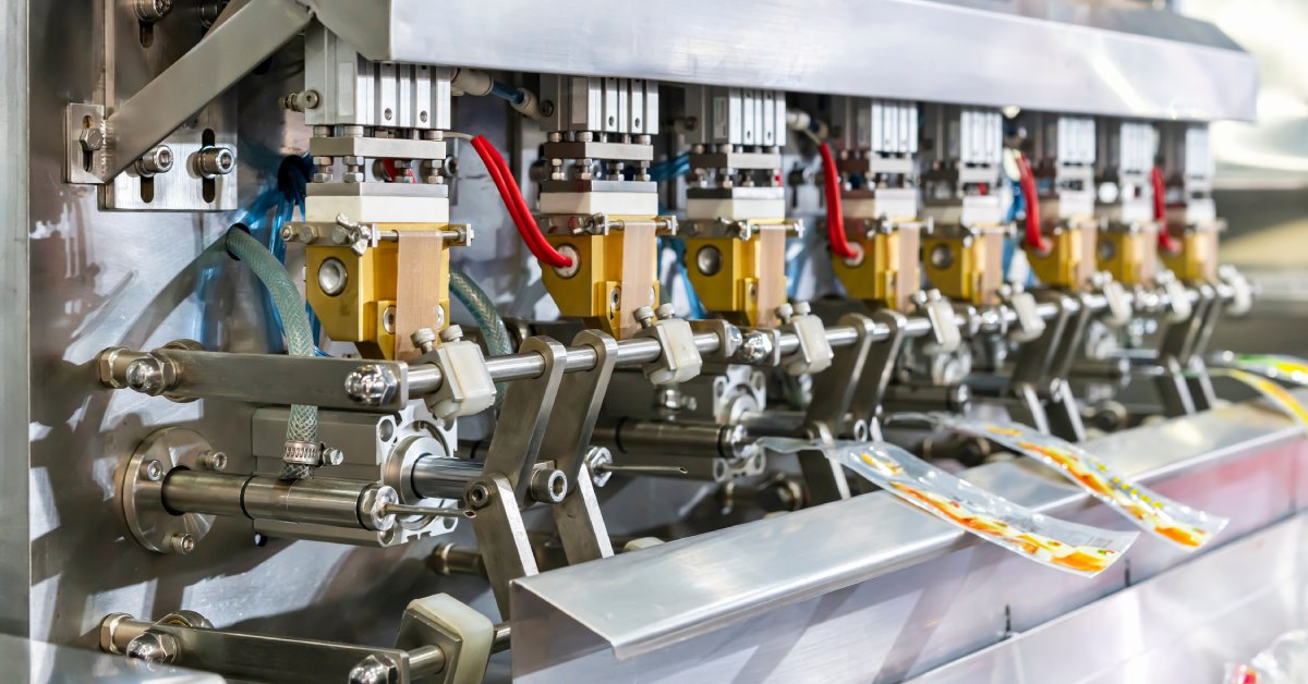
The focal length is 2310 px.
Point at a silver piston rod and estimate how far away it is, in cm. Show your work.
Pixel: (274, 497)
Edges: (164, 489), (378, 505)
Size in pixels = sqrt((378 - 164)^2 + (505 - 489)^2) = 215 px
True size ≈ 9.5 cm
Distance from the camera = focal length * true size / size in pixels = 2310 * 9.5 / 215 = 102.1 cm
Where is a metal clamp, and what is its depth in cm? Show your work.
Pixel: (669, 344)
Edges: (646, 306), (685, 381)
Size in pixels = sqrt((685 - 646)^2 + (381 - 306)^2) = 85 px
True size ≈ 4.0 cm
Distance from the camera = focal length * true size / size in pixels = 2310 * 4.0 / 85 = 108.7 cm
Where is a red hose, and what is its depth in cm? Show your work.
Pixel: (518, 206)
Edges: (476, 136), (555, 267)
Size in pixels = sqrt((555 - 476)^2 + (267 - 136)^2) = 153 px
True size ≈ 7.1 cm
Distance from the camera = focal length * true size / size in pixels = 2310 * 7.1 / 153 = 107.2 cm
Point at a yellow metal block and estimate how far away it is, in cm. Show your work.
Pixel: (366, 292)
Edges: (318, 319), (447, 248)
Size in pixels = sqrt((447 - 318)^2 + (319 - 248)^2) = 147 px
True size ≈ 6.3 cm
Distance from the camera = focal length * true size / size in pixels = 2310 * 6.3 / 147 = 99.0 cm
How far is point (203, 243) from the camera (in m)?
1.07
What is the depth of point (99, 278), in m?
1.03
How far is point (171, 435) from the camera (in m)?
1.06
